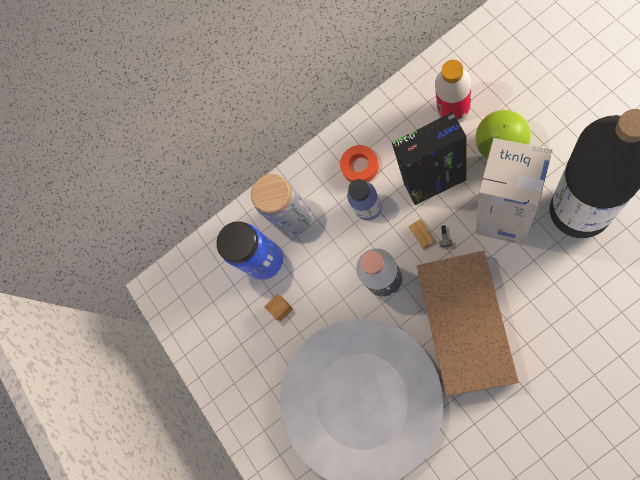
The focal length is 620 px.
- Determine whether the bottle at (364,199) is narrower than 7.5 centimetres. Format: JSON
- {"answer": true}
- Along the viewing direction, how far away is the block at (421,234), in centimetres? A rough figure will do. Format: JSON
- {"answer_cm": 95}
